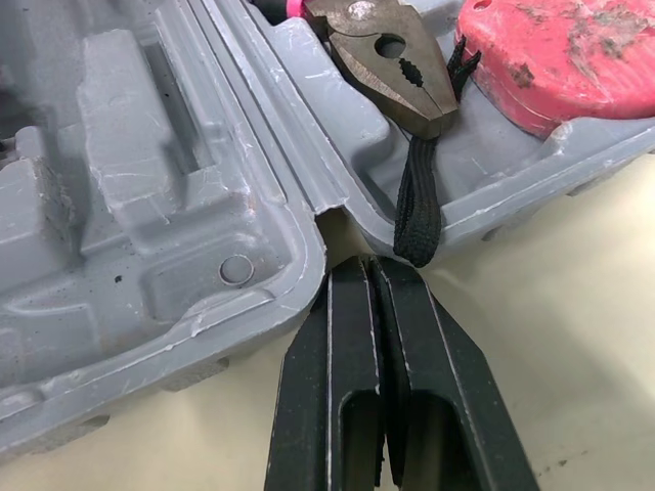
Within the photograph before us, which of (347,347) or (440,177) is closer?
(347,347)

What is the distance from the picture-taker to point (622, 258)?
10.2cm

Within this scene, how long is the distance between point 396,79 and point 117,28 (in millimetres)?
91

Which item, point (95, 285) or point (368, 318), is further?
point (95, 285)

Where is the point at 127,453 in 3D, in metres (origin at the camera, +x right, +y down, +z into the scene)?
(-0.042, 0.044, 0.083)

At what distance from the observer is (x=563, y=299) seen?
0.323 feet

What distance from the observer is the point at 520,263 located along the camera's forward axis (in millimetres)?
101

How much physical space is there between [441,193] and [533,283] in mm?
32

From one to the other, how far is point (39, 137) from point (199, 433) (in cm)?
8.7

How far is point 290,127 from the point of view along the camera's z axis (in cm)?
9.8

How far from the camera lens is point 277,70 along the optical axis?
107 millimetres

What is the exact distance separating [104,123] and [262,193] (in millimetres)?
48

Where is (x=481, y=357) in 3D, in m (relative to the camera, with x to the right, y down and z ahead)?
(0.024, 0.018, 0.062)

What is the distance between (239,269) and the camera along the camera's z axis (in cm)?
9.3

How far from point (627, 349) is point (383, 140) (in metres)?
0.08

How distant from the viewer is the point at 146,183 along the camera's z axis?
0.308ft

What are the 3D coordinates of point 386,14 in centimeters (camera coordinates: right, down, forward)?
(1.8, -6.9, 12.0)

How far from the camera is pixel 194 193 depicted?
9.4 cm

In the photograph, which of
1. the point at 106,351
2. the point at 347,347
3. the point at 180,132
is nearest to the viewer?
the point at 347,347

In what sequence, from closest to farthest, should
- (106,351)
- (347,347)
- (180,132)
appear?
(347,347) → (106,351) → (180,132)

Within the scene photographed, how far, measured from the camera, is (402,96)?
0.11 meters

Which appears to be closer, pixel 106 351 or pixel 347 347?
pixel 347 347
